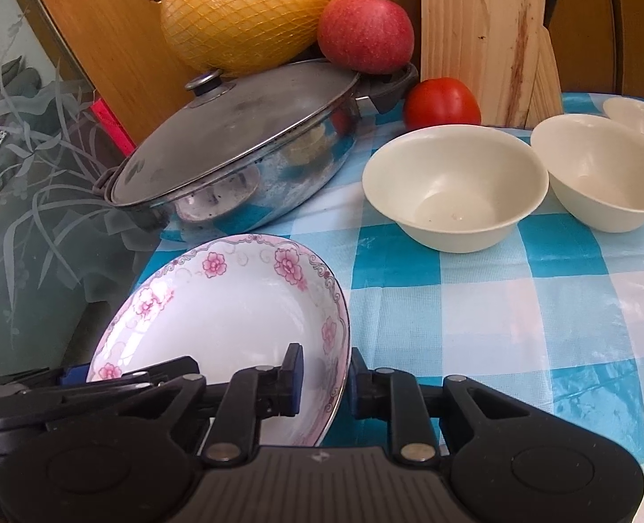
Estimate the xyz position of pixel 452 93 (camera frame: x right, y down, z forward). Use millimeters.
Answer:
(107, -139, 233)

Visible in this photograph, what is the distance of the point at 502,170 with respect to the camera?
192 mm

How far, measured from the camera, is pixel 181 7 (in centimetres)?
19.5

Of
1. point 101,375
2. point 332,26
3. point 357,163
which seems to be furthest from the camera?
point 357,163

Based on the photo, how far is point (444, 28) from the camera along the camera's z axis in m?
0.225

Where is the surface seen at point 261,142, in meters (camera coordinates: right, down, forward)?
(-0.037, -0.073, 0.193)

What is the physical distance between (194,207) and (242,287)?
67 millimetres

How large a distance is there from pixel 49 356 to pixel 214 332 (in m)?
0.587

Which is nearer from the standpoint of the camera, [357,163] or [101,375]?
[101,375]

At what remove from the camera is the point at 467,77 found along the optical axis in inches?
9.94

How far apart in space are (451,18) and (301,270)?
25.3 centimetres

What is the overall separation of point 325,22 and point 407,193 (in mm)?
155

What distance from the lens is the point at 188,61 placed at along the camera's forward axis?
251mm

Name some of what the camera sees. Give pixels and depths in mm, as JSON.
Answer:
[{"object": "plate", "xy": [237, 306], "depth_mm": 196}]

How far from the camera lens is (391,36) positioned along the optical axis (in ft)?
0.674

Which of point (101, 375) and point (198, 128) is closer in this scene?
point (101, 375)

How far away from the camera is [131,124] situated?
1.554 ft

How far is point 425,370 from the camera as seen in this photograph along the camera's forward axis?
15.2cm
